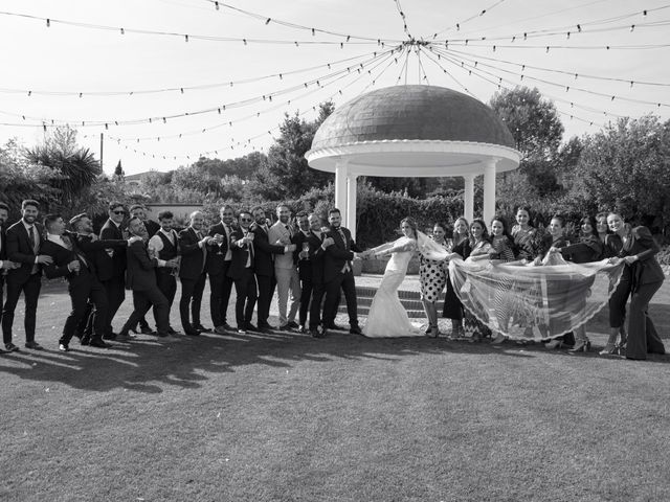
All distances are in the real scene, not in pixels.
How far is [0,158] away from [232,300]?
13089 millimetres

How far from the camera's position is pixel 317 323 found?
952 cm

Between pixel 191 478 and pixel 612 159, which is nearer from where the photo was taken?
pixel 191 478

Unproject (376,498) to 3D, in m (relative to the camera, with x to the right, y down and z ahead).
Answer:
(0.27, 1.60, 3.81)

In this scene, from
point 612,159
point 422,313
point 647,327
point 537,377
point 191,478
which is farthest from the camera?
point 612,159

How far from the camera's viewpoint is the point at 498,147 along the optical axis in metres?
15.5

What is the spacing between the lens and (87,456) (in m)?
4.44

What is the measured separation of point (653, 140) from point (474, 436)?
29.8 metres

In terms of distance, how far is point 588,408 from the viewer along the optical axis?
5.63m

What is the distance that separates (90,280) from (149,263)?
0.84 m

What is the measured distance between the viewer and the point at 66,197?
2244 cm

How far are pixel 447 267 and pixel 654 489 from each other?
5742 millimetres

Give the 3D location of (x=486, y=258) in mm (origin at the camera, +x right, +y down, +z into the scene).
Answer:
(2288, 119, 8930)

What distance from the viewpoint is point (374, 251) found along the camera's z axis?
32.8ft

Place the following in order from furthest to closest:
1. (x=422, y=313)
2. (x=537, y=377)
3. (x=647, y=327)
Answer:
(x=422, y=313)
(x=647, y=327)
(x=537, y=377)

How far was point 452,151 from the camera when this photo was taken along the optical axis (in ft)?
48.4

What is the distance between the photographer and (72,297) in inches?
323

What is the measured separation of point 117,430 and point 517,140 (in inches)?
2169

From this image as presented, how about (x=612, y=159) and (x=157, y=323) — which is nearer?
(x=157, y=323)

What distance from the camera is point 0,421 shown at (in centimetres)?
518

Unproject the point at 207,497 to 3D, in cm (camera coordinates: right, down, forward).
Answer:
(-82, 159, 381)

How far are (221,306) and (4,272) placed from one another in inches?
130

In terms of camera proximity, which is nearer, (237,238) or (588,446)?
(588,446)
